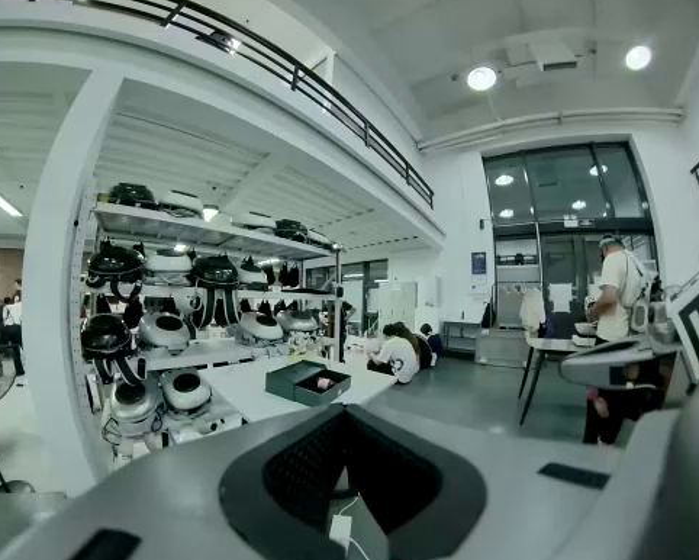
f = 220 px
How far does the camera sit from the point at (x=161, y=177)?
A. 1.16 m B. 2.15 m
B
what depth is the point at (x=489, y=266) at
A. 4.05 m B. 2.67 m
A
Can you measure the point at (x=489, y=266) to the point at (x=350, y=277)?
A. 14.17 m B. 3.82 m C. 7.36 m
B
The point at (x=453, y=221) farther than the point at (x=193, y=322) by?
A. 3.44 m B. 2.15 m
A
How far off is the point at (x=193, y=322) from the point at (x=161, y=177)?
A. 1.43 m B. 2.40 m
B
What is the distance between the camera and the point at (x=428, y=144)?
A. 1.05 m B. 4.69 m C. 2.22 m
B
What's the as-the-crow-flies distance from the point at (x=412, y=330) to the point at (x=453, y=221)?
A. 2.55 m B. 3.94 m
A
